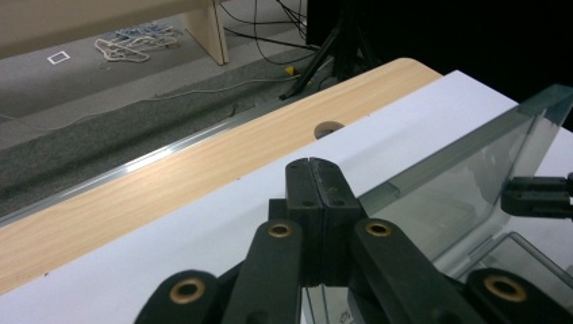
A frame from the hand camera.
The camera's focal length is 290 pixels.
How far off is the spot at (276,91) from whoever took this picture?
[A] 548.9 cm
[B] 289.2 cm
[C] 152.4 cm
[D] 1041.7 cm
C
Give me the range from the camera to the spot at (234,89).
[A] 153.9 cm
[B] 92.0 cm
A
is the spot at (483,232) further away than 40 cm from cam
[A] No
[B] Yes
A
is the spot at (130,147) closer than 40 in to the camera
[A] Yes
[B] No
B
